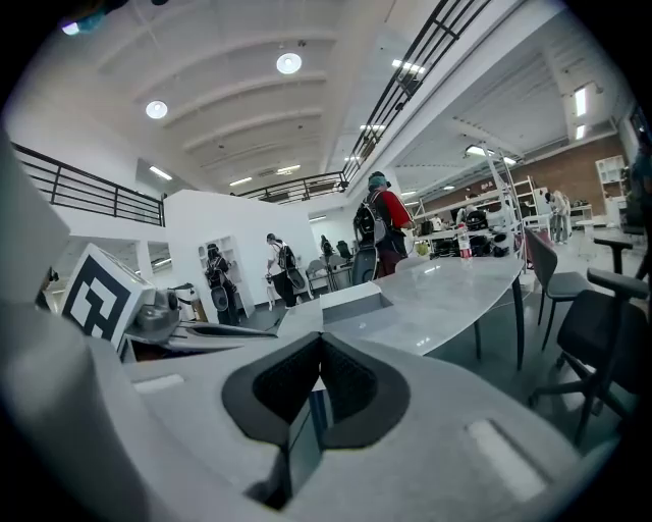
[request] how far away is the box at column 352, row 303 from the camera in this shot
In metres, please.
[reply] About 0.563 m.
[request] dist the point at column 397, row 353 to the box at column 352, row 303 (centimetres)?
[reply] About 51.6 cm.
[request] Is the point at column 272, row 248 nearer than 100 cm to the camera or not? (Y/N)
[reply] N.
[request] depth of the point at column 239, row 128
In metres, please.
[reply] About 3.789 m.
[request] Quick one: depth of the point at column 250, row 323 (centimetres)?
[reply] About 261.0 cm.
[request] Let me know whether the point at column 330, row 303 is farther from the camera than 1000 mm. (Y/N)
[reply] N.
